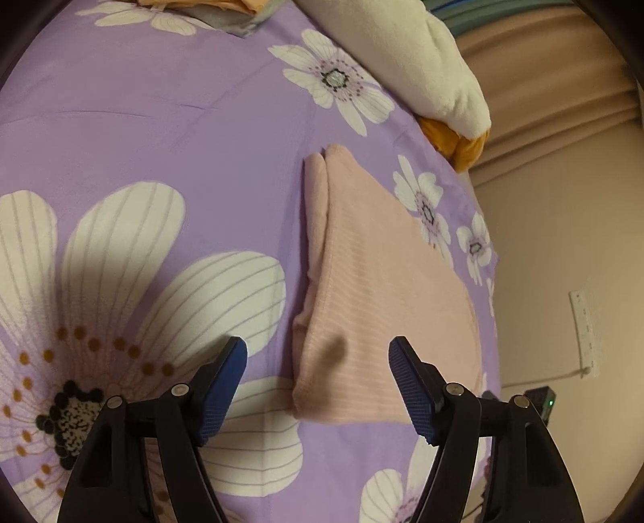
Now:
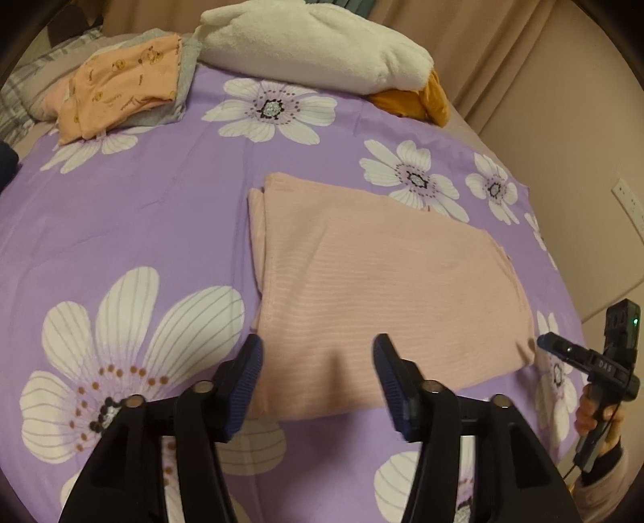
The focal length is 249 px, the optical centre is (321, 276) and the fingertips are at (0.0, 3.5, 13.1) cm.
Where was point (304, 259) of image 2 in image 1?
[353, 253]
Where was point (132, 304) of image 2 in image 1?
[134, 235]
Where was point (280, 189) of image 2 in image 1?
[341, 169]
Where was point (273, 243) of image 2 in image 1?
[331, 227]
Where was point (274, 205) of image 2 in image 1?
[337, 182]
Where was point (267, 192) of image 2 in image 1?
[330, 163]
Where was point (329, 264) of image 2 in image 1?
[369, 268]
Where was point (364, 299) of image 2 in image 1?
[388, 316]
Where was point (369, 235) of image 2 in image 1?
[397, 254]
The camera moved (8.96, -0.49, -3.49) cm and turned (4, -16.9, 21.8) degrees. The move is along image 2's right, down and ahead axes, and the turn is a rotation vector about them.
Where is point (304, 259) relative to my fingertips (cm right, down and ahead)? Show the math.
Same point in image 1: (353, 253)
Lens distortion: small
With the camera's turn undone = (353, 253) rotated by (-4, 16.9, -21.8) degrees = (422, 243)
Disparity in x = 422 − 304 = 118 px
Pixels from centre = 422 − 321 = 101 px
Depth = (focal length × move right − pixels from centre × move ahead) ÷ disparity = (249 × 8.96 − 101 × (-3.49)) ÷ 118 = (2231.04 − (-352.49)) ÷ 118 = 2583.53 ÷ 118 = 21.9 cm
Right of the camera = (x − centre x) × depth ÷ focal length = (304 − 321) × 21.9 ÷ 249 = -1.5 cm
Down from the camera = (y − centre y) × depth ÷ focal length = (259 − 276) × 21.9 ÷ 249 = -1.5 cm
Offset = (right, down, depth) − fingertips = (-1.5, -1.5, 21.9) − (0.0, 3.5, 13.1) = (-1.5, -5.0, 8.8) cm
Between the fingers? no
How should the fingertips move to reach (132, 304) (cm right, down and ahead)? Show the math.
Same point in image 1: (134, 235)
Lens distortion: too large to triangulate
Depth by eye ≈ 15.5 cm
Right of the camera ≈ -15.1 cm
Down from the camera ≈ 2.3 cm
Offset = (right, down, depth) − fingertips = (-15.1, 2.3, 15.5) − (0.0, 3.5, 13.1) = (-15.1, -1.2, 2.4) cm
Between the fingers? no
